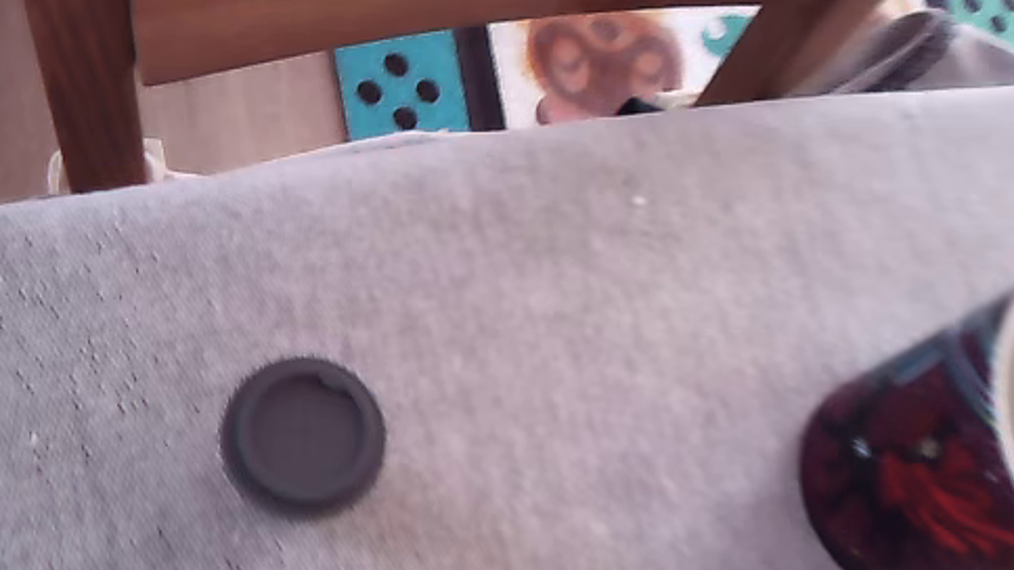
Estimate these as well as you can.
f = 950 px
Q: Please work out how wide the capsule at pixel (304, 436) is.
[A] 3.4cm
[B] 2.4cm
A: A
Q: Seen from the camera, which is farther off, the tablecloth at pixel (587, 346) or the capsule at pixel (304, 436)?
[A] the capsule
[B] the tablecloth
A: B
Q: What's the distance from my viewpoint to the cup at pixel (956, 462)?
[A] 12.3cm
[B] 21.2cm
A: B
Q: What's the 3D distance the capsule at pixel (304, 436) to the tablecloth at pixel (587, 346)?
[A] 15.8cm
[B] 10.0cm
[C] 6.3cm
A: B
